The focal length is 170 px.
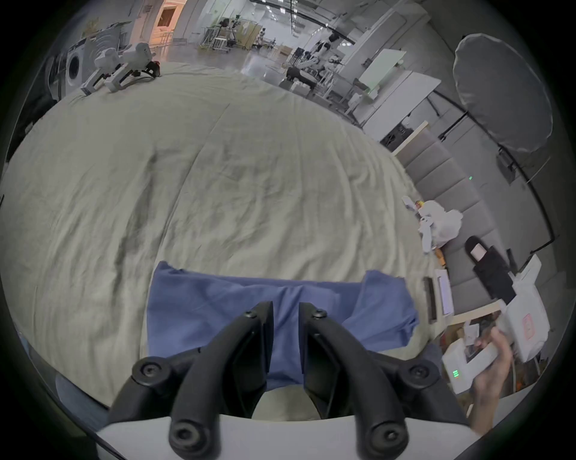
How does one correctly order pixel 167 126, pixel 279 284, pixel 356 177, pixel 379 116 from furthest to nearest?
pixel 379 116 → pixel 356 177 → pixel 167 126 → pixel 279 284

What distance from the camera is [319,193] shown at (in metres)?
0.352

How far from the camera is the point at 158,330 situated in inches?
4.82

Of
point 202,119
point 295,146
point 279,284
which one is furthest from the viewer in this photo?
point 295,146

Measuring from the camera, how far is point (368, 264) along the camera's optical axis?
0.325m

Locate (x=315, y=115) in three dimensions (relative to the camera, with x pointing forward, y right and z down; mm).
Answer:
(631, 119, -507)

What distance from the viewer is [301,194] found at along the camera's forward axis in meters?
0.323

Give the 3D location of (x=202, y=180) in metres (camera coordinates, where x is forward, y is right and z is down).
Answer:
(0.237, -0.133, -0.078)

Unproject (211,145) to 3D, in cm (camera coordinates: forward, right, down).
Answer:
(27.9, -14.6, -16.3)

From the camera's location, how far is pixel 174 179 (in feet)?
0.700

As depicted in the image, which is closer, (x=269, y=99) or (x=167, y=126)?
(x=167, y=126)

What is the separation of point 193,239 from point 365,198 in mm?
436

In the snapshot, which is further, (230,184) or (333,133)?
(333,133)

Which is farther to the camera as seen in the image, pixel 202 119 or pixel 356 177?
pixel 356 177

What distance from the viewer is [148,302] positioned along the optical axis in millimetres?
131

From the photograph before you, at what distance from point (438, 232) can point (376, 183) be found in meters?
0.399

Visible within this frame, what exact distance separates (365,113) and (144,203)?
4.026 m

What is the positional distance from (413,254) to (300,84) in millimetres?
3298

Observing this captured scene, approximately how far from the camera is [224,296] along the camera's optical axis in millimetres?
172

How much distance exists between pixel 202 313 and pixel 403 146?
55.05 inches

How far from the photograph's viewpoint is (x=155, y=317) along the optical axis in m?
0.127

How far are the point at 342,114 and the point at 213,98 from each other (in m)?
3.570

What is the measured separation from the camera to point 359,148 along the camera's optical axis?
656 mm
